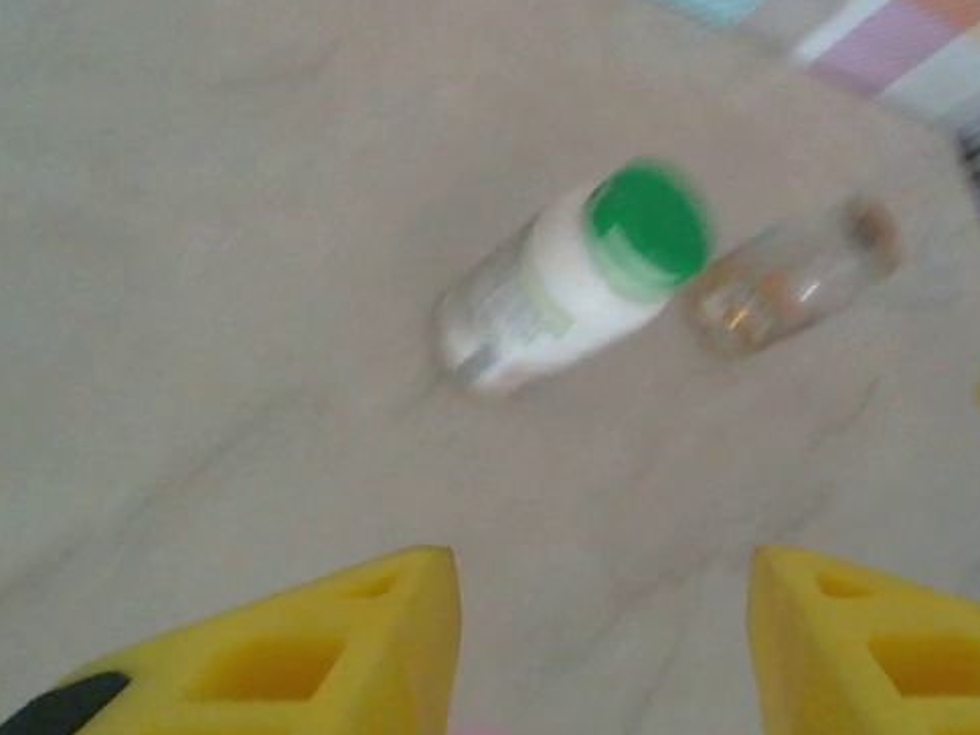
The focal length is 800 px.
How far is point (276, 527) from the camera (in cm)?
24.1
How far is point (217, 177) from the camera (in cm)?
27.3
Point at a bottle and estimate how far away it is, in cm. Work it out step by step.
Location: (598, 264)
Opposite edges: (536, 217), (607, 345)
Span in pixels = √((607 - 536)² + (345 - 217)²) = 146 px
Real span ≈ 4.7 cm
Distance = focal length × real span / span in pixels = 800 × 4.7 / 146 = 25.8 cm
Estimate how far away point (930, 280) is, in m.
0.578
